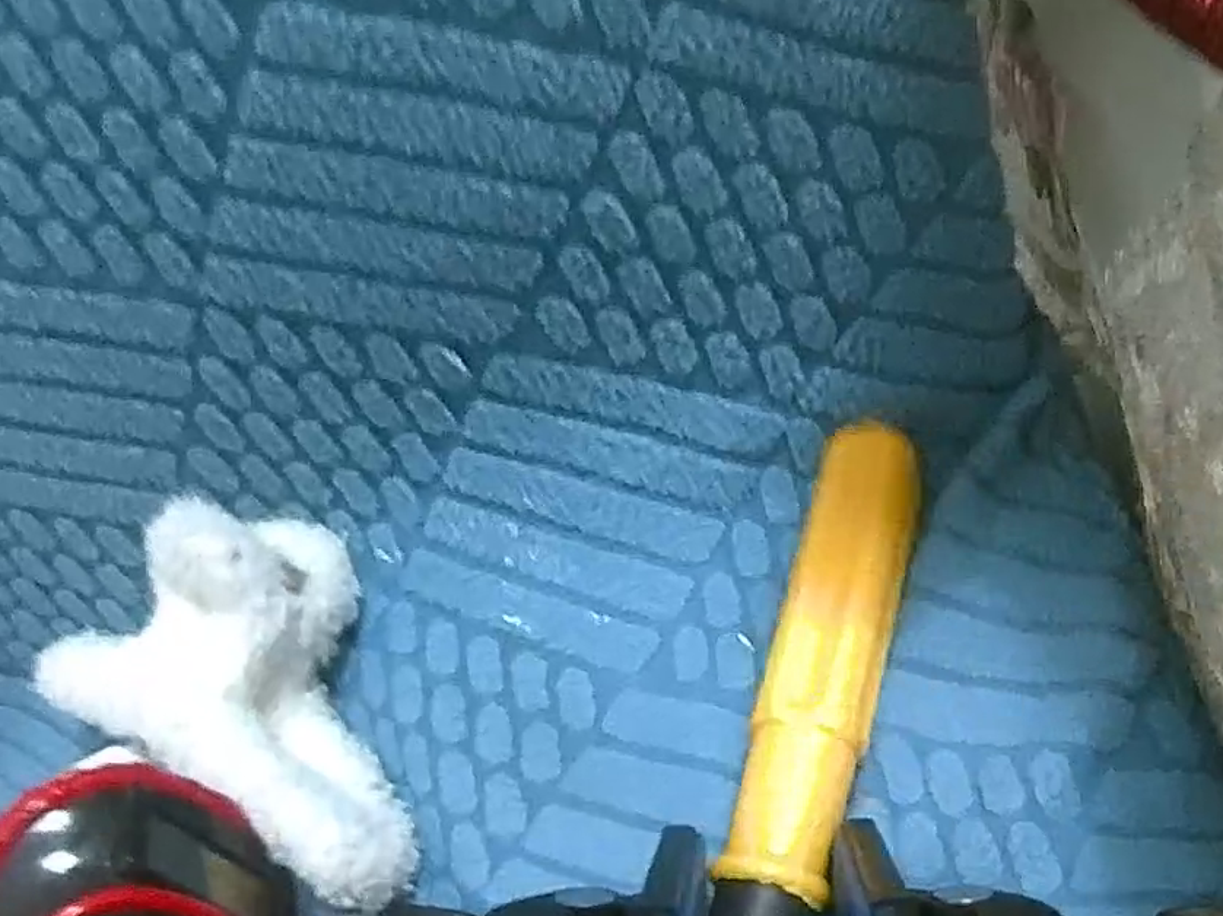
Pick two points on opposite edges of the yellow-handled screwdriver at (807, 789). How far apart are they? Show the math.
Real size ≈ 1.5 cm
Edge pixels: (744, 773), (847, 799)
Apparent size = √((847 - 744)² + (799 - 773)²) = 106 px
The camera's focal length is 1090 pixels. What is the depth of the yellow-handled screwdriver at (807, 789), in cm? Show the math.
Distance from the camera = focal length · real size / apparent size = 1090 · 1.5 / 106 = 15.4 cm
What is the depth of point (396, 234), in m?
0.17
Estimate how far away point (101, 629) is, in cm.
23.1
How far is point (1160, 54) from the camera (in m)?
0.12
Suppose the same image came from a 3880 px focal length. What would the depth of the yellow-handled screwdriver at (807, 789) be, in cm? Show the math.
Distance from the camera = focal length · real size / apparent size = 3880 · 1.5 / 106 = 54.9 cm
